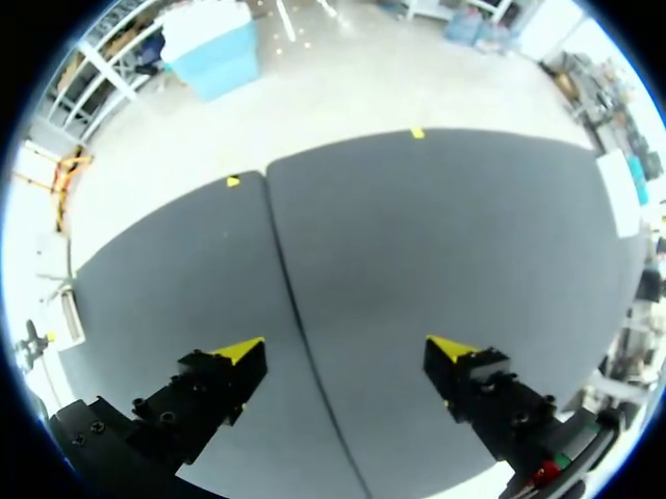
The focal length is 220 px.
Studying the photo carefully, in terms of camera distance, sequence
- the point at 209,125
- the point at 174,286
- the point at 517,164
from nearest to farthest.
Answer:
1. the point at 174,286
2. the point at 517,164
3. the point at 209,125

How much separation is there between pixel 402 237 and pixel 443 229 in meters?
0.06

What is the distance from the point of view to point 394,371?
0.814ft

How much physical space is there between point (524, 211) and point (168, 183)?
163.9cm

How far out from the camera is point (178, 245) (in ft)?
0.83

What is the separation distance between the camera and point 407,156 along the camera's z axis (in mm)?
271

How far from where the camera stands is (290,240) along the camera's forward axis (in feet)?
0.84

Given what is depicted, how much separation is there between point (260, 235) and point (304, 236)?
55mm

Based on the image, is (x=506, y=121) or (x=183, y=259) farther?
(x=506, y=121)

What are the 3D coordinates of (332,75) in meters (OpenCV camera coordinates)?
(-0.070, -1.231, 1.111)

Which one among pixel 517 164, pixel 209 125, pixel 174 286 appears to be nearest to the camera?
pixel 174 286

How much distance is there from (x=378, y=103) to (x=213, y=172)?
3.448 ft

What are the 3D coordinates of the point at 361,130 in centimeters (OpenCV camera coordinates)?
(10.3, -70.4, 107.2)

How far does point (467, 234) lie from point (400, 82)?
147.4 cm

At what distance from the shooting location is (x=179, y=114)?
3.474 ft

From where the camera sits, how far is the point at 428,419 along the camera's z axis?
0.24 meters

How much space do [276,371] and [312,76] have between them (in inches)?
63.72

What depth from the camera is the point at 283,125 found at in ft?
3.48

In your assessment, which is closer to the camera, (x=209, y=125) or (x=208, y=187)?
(x=208, y=187)

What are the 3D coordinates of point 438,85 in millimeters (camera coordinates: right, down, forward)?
(704, -1269, 1142)

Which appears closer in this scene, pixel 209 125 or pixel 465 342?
pixel 465 342

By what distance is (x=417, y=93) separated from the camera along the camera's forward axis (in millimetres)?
1122

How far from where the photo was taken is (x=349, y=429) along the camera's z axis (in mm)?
239
